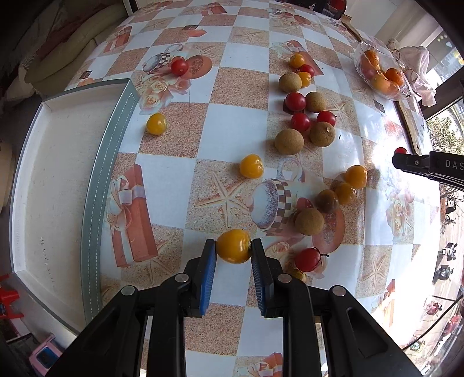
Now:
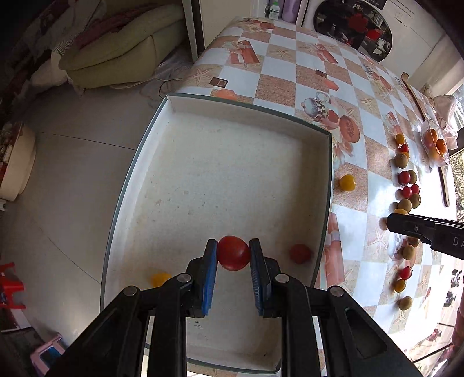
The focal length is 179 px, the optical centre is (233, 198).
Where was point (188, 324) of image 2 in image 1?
[49, 276]
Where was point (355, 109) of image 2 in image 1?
[220, 45]
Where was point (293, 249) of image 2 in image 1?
hidden
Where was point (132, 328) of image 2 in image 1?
on the gripper
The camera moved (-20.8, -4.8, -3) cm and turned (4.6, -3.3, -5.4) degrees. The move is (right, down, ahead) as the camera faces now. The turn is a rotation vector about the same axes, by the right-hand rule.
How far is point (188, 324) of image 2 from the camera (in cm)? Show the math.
Match in image 1: (49, 276)
Lens distortion: too large to triangulate
Estimated depth ≈ 16.0 cm
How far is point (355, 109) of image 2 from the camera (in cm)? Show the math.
Match in image 1: (220, 45)
Lens distortion: too large to triangulate
Estimated depth ≈ 23.8 cm
